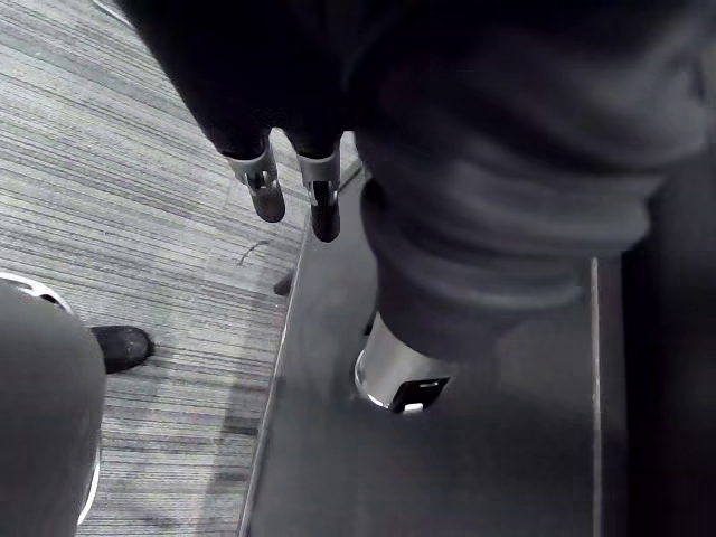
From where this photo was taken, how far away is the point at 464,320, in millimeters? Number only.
83
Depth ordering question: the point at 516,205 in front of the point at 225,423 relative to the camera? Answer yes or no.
Yes.
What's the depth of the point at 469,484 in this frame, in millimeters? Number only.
145
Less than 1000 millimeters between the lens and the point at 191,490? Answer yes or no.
Yes.
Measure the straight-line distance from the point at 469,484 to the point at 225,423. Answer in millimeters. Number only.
531
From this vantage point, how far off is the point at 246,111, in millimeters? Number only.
79
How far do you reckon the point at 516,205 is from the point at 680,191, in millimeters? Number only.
73
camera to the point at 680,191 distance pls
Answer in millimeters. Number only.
98
